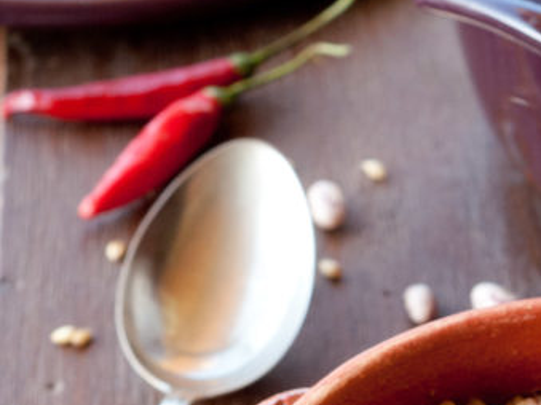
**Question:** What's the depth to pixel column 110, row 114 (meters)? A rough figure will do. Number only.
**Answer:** 0.70

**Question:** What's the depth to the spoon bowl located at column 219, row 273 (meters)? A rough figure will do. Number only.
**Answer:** 0.64

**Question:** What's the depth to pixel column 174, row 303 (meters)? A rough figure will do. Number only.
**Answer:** 0.63

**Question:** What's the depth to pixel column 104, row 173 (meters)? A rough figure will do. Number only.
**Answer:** 0.69

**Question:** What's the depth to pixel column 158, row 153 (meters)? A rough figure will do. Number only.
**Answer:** 0.67

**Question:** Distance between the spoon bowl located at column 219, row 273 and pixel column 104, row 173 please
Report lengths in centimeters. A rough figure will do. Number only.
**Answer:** 7

